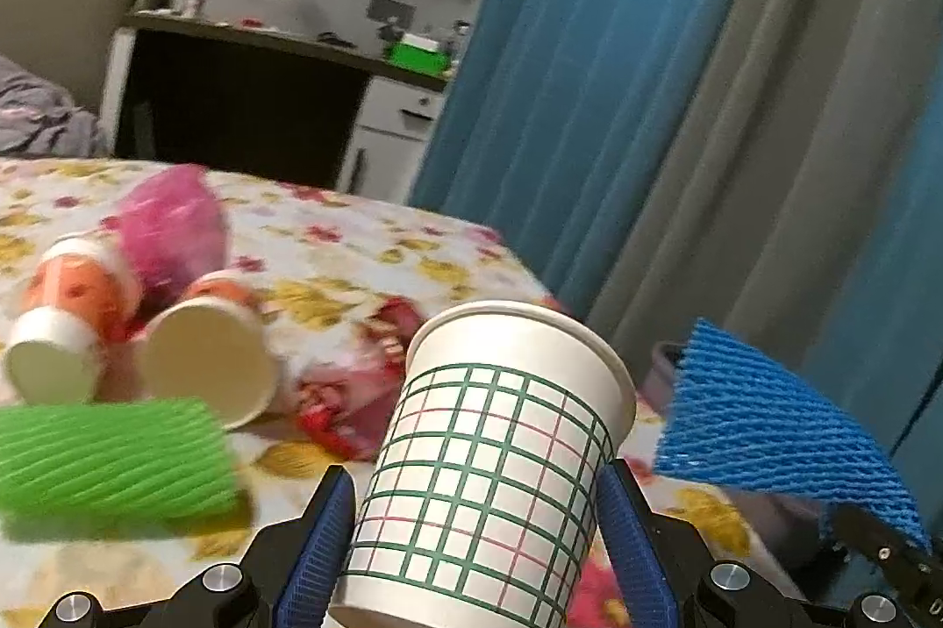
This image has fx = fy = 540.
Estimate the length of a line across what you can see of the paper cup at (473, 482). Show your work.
Actual span ≈ 4.9 cm
Opposite edges: (380, 453), (595, 520)
Span in pixels = √((595 − 380)² + (520 − 453)²) = 225 px
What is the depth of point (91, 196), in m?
0.42
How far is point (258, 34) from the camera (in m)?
1.14
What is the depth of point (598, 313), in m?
0.74
